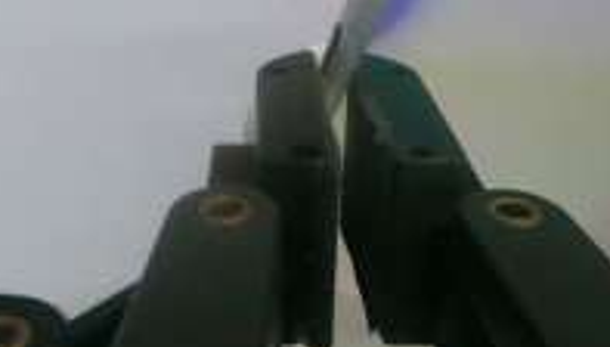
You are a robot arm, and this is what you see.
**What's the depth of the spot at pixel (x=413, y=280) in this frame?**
~90mm

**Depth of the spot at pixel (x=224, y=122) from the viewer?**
~212mm

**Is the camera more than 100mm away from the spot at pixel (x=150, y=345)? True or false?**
false

